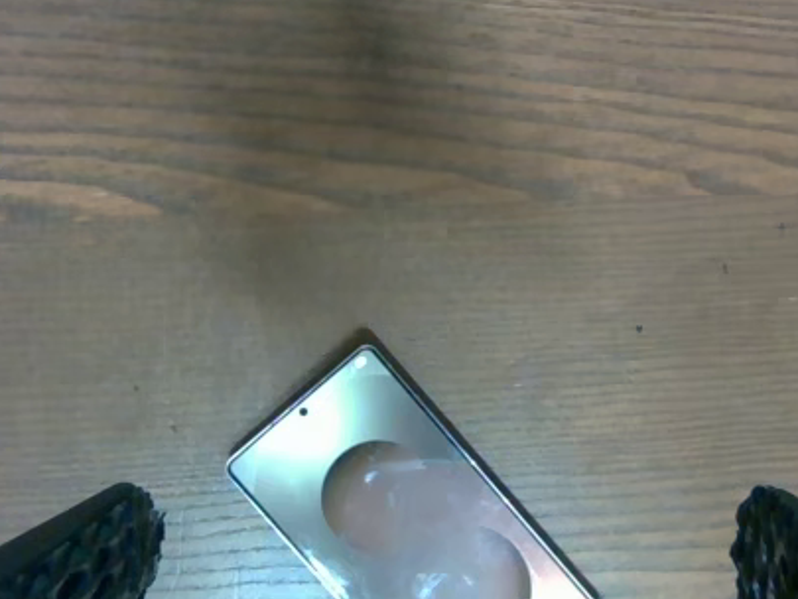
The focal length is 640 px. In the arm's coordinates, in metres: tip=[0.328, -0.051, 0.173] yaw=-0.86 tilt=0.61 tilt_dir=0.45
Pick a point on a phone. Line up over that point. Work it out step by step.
Phone: pixel (357, 471)
Spot straight below the gripper: (375, 433)
Gap right in the image ≈ -0.007 m
Gap up in the image ≈ -0.015 m
Image right, in the arm's axes = (cos(yaw), sin(yaw)) = (cos(-0.86), sin(-0.86)) = (0.652, -0.758)
Image up, in the arm's axes = (-sin(yaw), cos(yaw)) = (0.758, 0.652)
Move = gap right × image right + gap up × image up = -0.007 × (0.652, -0.758) + (-0.015) × (0.758, 0.652) = (-0.016, -0.004) m
Target = tip + move = (0.328, -0.051) + (-0.016, -0.004) = (0.312, -0.055) m
Length of the move = √((-0.016)² + (-0.004)²) = 0.016 m
Already lined up (within 0.02 m)? 0.016 < 0.02, so yes
